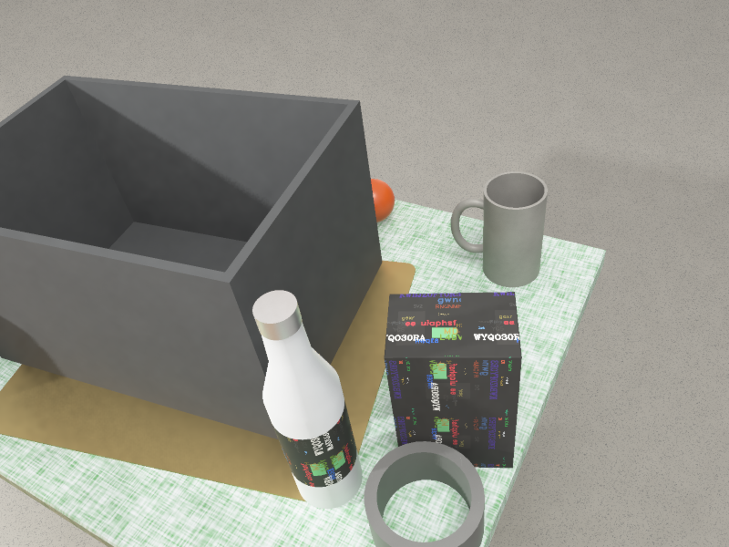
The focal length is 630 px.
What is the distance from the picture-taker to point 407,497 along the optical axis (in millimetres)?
559

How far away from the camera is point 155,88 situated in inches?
27.58

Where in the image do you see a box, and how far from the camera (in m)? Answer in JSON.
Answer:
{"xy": [456, 372], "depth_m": 0.475}

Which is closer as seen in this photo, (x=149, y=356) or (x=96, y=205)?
(x=149, y=356)

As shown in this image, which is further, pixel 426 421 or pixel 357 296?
pixel 357 296

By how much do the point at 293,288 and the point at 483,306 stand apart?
16.8 cm

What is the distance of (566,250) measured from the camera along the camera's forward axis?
29.74 inches

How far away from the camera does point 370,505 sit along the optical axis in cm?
50.7

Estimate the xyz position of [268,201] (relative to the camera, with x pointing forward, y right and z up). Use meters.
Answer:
(0.762, -0.116, 0.086)

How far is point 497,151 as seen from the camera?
2079 mm

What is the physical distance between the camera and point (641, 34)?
2.539m

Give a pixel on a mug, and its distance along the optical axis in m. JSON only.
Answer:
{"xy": [508, 227], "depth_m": 0.663}

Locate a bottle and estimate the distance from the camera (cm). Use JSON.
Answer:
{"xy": [306, 406], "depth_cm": 45.7}

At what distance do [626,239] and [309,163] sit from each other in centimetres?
138.6

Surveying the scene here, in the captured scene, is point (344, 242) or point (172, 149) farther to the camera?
point (172, 149)

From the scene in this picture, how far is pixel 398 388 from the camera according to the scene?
1.627 feet

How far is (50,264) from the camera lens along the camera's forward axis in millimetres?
537

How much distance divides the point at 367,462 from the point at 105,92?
512 mm

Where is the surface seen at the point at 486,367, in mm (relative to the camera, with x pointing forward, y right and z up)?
(467, 90, -70)

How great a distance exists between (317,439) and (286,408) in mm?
42
